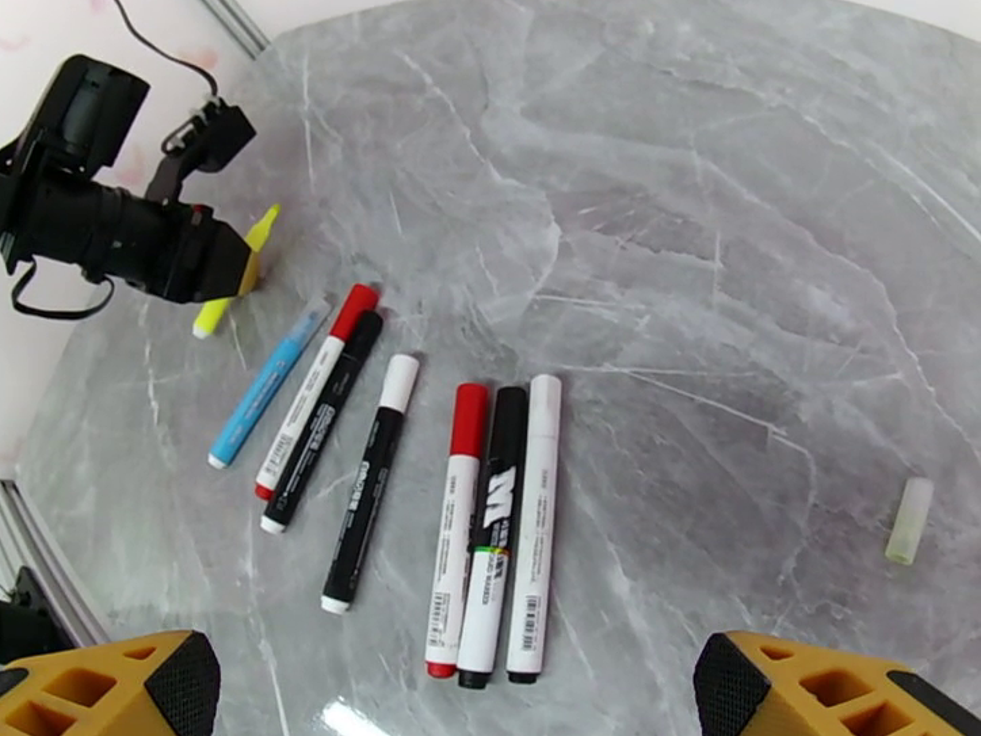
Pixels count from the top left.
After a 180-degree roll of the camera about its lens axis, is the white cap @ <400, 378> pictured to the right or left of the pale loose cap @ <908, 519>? right
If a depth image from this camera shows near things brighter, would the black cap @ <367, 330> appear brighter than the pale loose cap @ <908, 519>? no
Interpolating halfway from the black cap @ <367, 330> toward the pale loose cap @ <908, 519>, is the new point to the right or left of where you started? right
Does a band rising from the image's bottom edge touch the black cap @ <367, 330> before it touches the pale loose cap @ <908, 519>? no
